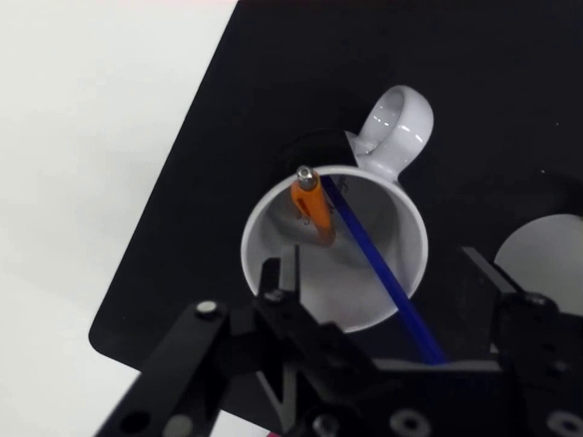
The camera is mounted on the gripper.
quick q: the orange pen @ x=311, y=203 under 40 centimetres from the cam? yes
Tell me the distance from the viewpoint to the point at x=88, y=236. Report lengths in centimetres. 33.3
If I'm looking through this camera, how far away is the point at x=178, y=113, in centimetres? 29.1
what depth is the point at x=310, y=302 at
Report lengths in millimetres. 240
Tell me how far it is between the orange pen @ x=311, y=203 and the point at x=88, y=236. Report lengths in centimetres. 21.3
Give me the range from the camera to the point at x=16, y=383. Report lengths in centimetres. 40.1
